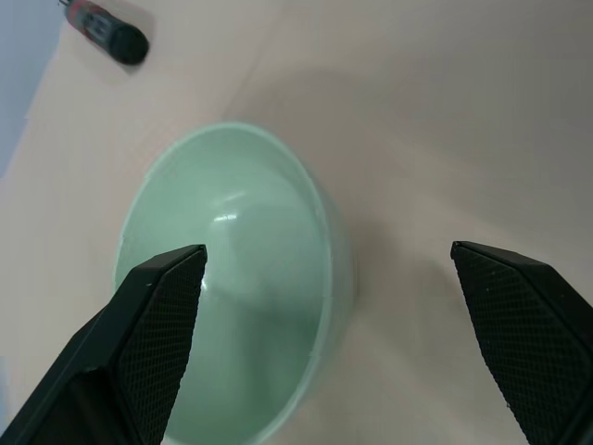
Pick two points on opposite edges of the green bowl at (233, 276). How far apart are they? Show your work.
Actual size ≈ 12.2 cm
Opposite edges: (186, 137), (283, 422)
Size in the image = √((283 - 186)² + (422 - 137)²) = 301 px
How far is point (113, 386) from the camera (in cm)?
5.7
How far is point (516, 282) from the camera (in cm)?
7.4
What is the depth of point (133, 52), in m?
0.29
